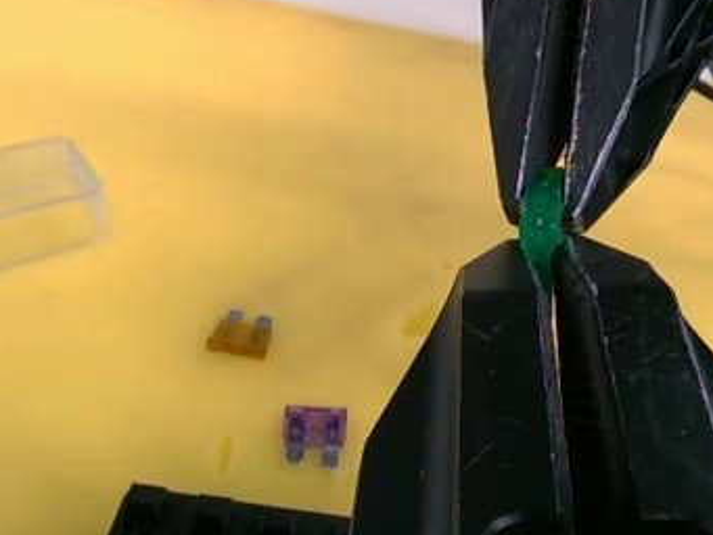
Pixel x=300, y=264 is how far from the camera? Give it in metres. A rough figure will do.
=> 0.32 m.
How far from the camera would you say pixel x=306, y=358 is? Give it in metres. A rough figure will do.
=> Maybe 0.29 m.
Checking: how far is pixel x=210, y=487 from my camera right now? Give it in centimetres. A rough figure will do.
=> It's about 25 cm away.
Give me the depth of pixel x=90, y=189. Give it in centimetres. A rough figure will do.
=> The camera is 34 cm from pixel x=90, y=189.
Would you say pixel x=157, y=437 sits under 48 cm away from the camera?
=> yes
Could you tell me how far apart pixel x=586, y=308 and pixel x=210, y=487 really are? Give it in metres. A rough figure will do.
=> ~0.20 m
